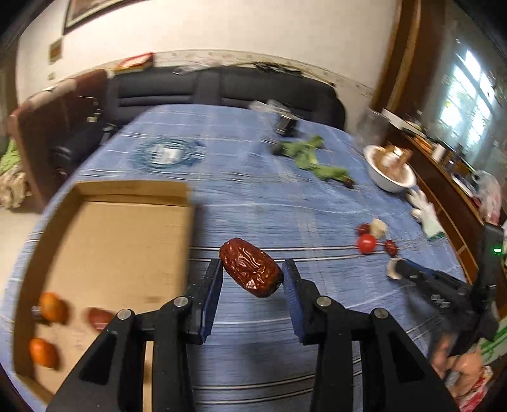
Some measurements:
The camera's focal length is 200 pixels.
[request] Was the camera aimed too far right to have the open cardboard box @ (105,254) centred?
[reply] yes
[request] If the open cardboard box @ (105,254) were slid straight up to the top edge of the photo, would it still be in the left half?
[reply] yes
